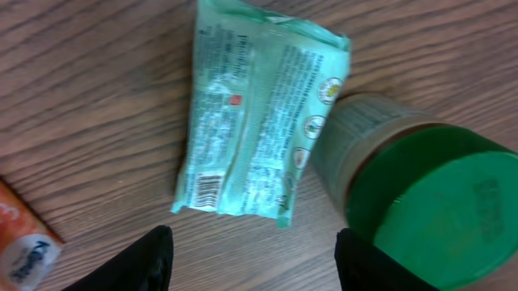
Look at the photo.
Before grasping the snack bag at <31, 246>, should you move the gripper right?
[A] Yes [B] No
[B]

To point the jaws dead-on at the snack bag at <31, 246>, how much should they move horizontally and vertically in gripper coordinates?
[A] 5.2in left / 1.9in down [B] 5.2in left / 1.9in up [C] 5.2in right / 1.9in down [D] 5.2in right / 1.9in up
[A]

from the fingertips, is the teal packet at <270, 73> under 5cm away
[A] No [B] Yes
[A]

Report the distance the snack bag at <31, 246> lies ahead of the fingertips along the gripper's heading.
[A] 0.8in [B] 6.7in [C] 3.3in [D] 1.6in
[D]

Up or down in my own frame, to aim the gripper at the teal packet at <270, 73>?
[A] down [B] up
[B]

